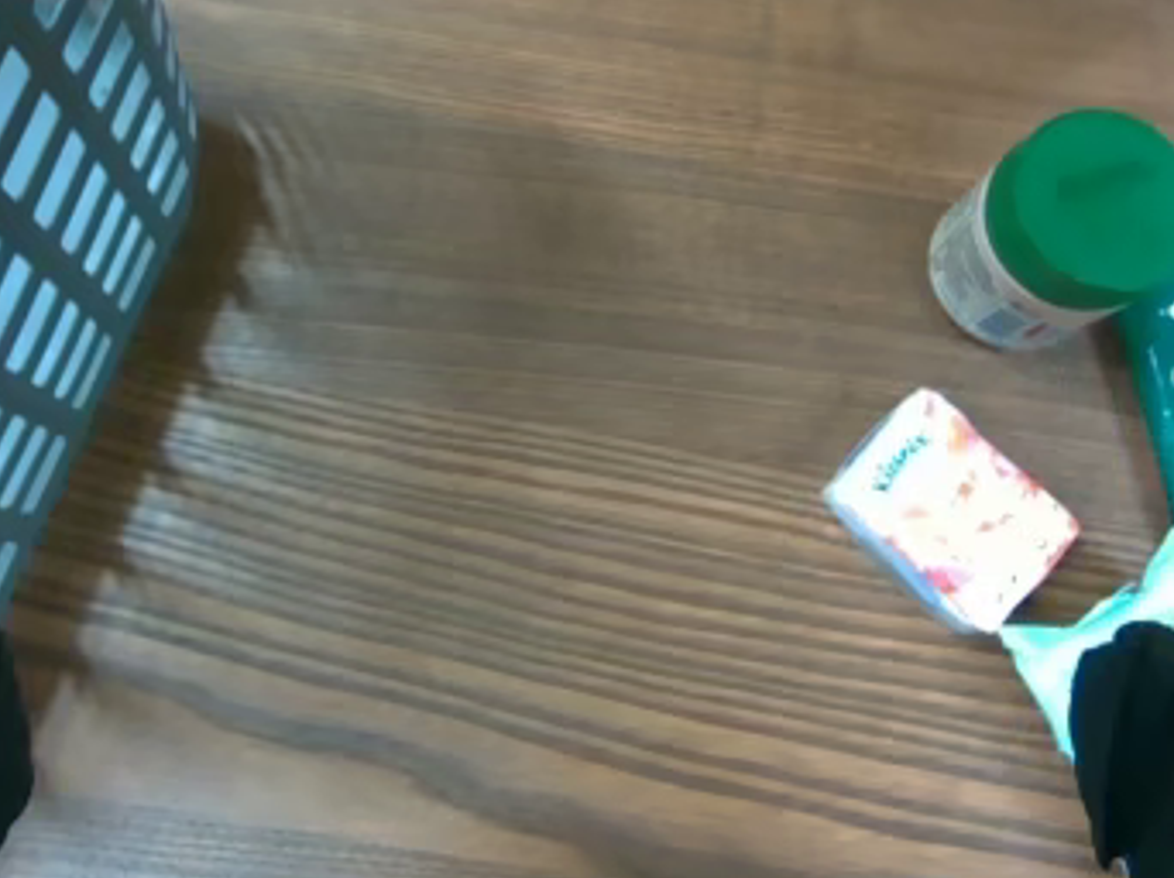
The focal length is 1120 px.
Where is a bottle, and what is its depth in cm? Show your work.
Position in the image: (1069, 231)
Edges: (1016, 147), (1109, 315)
Apparent size = √((1109 - 1016)² + (315 - 147)²) = 192 px
Actual size ≈ 6.5 cm
Distance = focal length × actual size / apparent size = 1120 × 6.5 / 192 = 37.9 cm
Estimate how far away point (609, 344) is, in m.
0.437
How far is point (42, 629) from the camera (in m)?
0.398
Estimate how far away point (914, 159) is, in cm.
46.6
